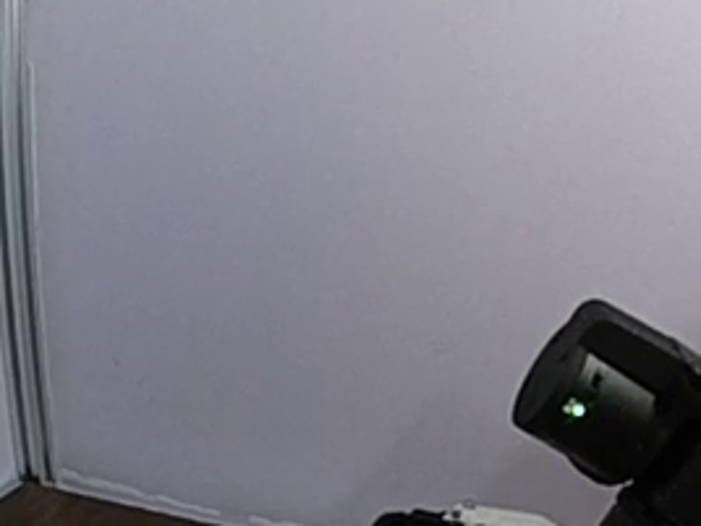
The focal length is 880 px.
Verify: the surface at column 639, row 210 has smaller depth from the camera than the surface at column 215, row 370. (yes/no) Yes.
How far from the surface at column 542, row 100 is the surface at column 482, row 215 in inches? 4.0 in.
How much more distant than the surface at column 482, row 215 is the surface at column 207, row 412 in inches? 4.3 in.
From where this photo was taken, how far away is the surface at column 194, row 58 in inches? 28.9 in.
The surface at column 542, row 100 — depth in inches? 25.9 in.
Distance of the surface at column 398, row 357 from the lens in inches? 28.8 in.
